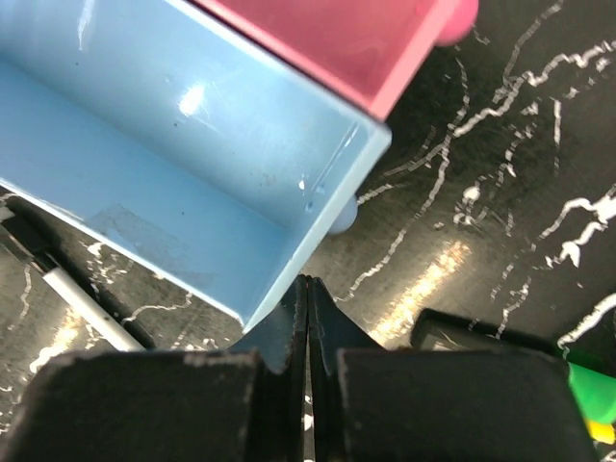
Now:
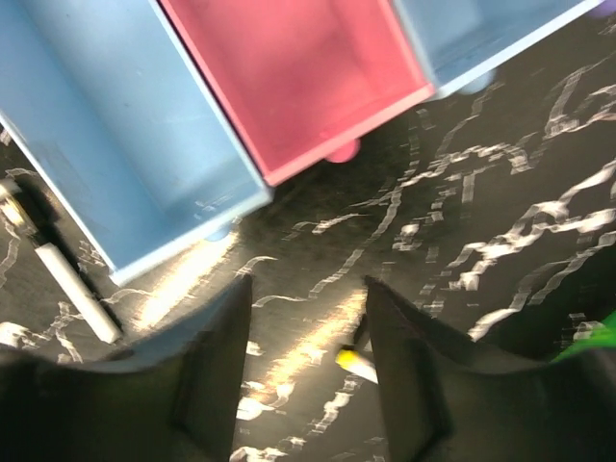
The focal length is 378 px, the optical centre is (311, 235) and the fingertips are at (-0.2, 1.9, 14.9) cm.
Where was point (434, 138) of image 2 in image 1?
[489, 59]
